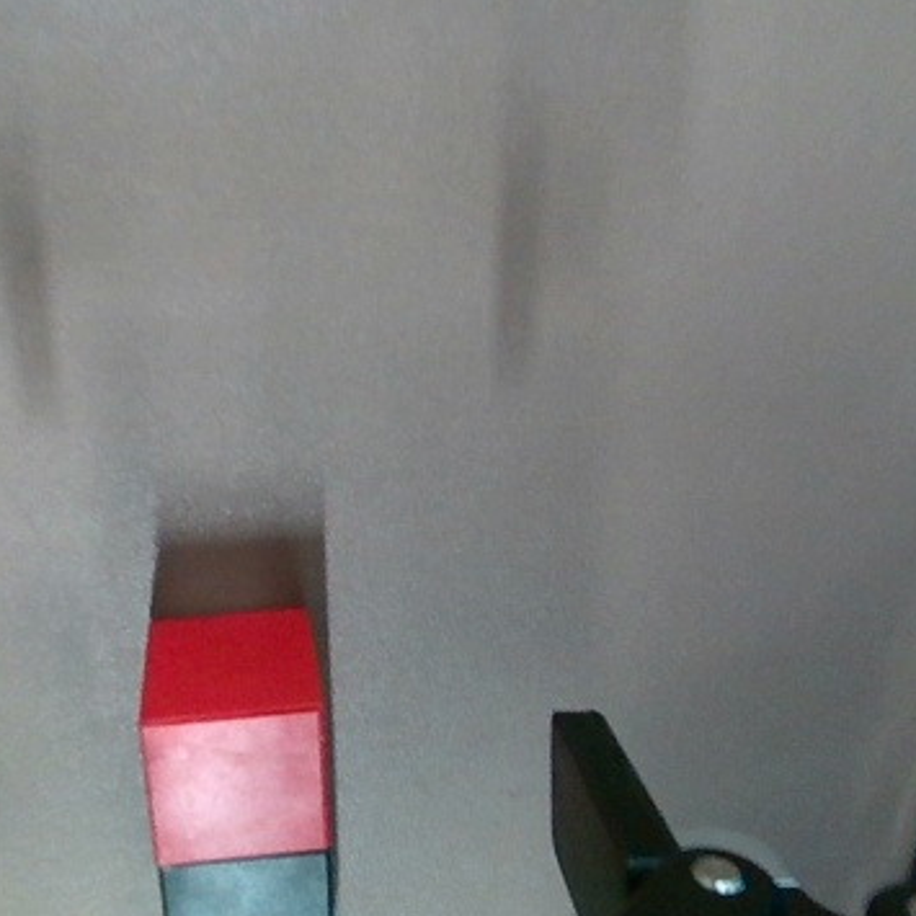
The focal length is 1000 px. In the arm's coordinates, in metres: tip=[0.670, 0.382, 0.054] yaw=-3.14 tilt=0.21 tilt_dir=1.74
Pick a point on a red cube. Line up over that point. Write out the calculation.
Red cube: pixel (236, 734)
Spot straight below the gripper: (261, 563)
Offset right in the picture ≈ -0.004 m
Offset up in the picture ≈ -0.015 m
Picture right, in the arm's axes = (cos(yaw), sin(yaw)) = (cos(-3.14), sin(-3.14)) = (-1.000, -0.002)
Picture up, in the arm's axes = (-sin(yaw), cos(yaw)) = (0.002, -1.000)
Move = offset right × picture right + offset up × picture up = -0.004 × (-1.000, -0.002) + (-0.015) × (0.002, -1.000) = (0.004, 0.015) m
Goal = tip + move = (0.670, 0.382) + (0.004, 0.015) = (0.674, 0.397) m
Length of the move = √(0.004² + 0.015²) = 0.016 m
Lined up before the move (within 0.02 m)? 0.016 < 0.02, so yes
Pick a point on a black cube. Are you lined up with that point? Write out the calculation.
Black cube: pixel (251, 914)
Spot straight below the gripper: (261, 563)
Offset right in the picture ≈ -0.003 m
Offset up in the picture ≈ -0.060 m
Picture right, in the arm's axes = (cos(yaw), sin(yaw)) = (cos(-3.14), sin(-3.14)) = (-1.000, -0.002)
Picture up, in the arm's axes = (-sin(yaw), cos(yaw)) = (0.002, -1.000)
Move = offset right × picture right + offset up × picture up = -0.003 × (-1.000, -0.002) + (-0.060) × (0.002, -1.000) = (0.003, 0.060) m
Goal = tip + move = (0.670, 0.382) + (0.003, 0.060) = (0.673, 0.442) m
Length of the move = √(0.003² + 0.060²) = 0.060 m
Lined up (within 0.02 m)? 0.060 ≥ 0.02, so no
